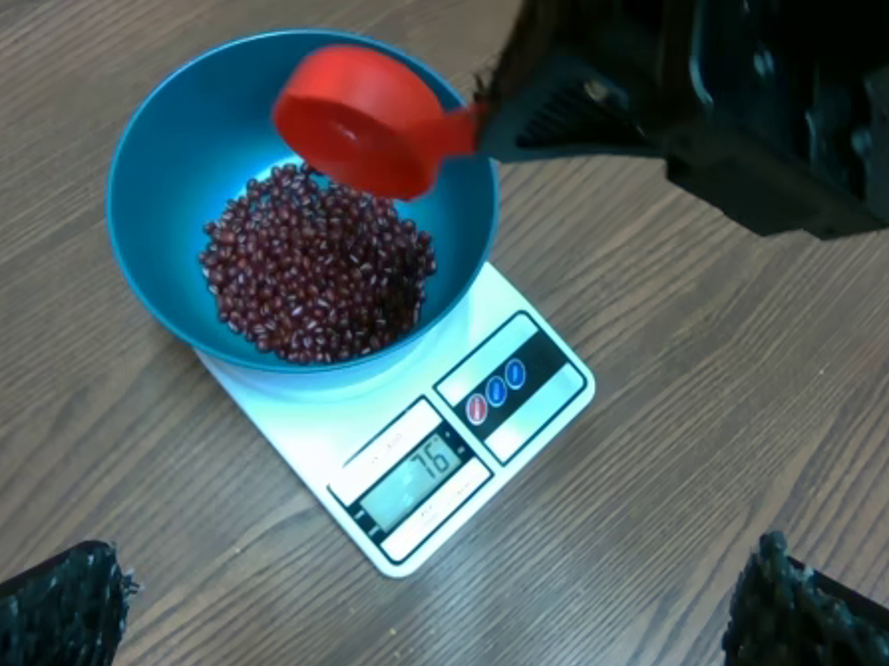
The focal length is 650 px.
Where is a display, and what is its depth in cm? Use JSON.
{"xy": [430, 462], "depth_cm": 32.9}
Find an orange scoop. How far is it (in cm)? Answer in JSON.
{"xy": [364, 122], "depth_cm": 22.1}
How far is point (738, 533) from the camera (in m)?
0.350
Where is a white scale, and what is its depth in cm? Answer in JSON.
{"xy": [404, 432], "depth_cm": 32.9}
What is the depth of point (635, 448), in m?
0.359
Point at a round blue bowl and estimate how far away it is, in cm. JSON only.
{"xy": [201, 142], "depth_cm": 31.7}
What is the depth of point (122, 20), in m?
0.421
